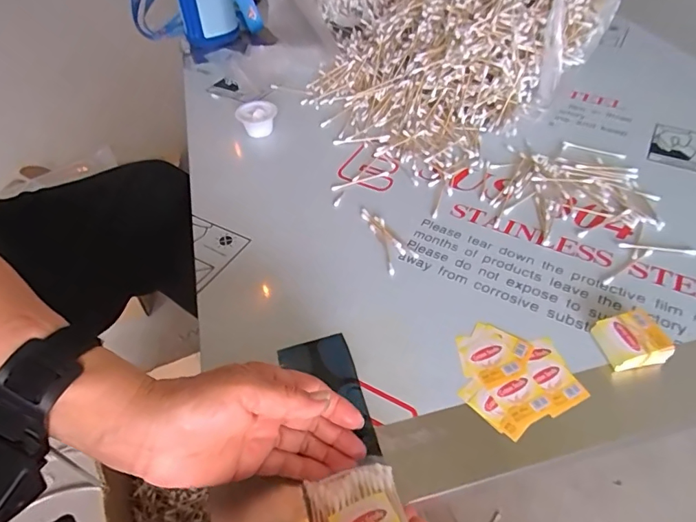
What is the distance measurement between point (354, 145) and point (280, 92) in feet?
0.598

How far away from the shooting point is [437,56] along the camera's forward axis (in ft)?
1.984

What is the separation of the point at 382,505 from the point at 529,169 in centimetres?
41.5

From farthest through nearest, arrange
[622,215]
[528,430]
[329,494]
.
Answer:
[622,215]
[528,430]
[329,494]

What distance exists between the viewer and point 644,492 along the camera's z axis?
72.7 centimetres

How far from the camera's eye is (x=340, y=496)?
30.3cm

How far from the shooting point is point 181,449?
0.268 m

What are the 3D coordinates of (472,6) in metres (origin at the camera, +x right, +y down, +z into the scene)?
(0.156, -0.320, 0.587)

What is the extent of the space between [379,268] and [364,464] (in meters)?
0.200

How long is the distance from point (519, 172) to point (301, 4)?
48.9cm

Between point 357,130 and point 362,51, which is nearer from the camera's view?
point 357,130

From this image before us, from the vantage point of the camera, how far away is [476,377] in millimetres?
382

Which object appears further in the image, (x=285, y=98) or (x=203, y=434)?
(x=285, y=98)

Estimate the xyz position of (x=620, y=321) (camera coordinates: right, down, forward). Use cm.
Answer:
(22.8, 5.0, 39.1)

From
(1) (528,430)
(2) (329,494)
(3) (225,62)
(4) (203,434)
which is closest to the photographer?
(4) (203,434)

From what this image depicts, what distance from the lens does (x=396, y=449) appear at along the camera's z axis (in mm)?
347

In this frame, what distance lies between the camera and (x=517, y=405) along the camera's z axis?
1.196 ft

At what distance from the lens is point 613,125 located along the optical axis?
61.8cm

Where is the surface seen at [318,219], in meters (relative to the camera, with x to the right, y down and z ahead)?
(-0.033, -0.047, 0.525)

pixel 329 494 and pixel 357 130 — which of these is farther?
pixel 357 130

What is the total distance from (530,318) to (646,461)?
0.526 metres

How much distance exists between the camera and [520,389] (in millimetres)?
374

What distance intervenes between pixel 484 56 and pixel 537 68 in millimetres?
68
